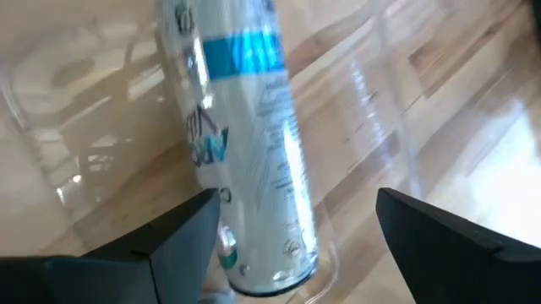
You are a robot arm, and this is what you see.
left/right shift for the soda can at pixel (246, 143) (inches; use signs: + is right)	-0.9
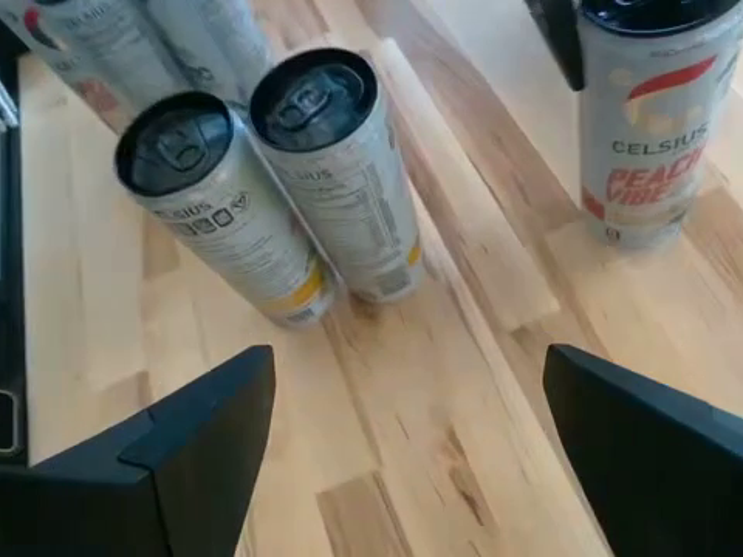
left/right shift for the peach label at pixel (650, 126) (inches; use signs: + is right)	+4.1
